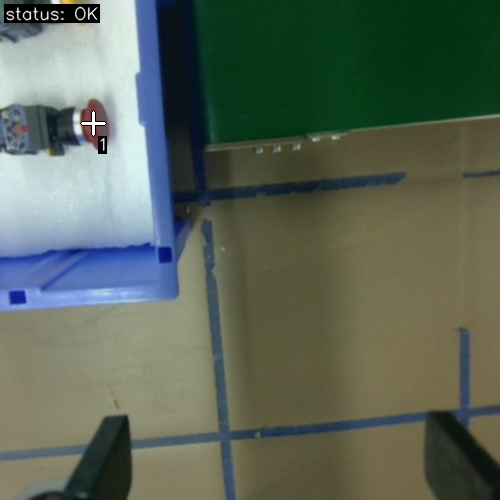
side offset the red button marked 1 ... 0.121 m to the left.
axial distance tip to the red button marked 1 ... 0.217 m.
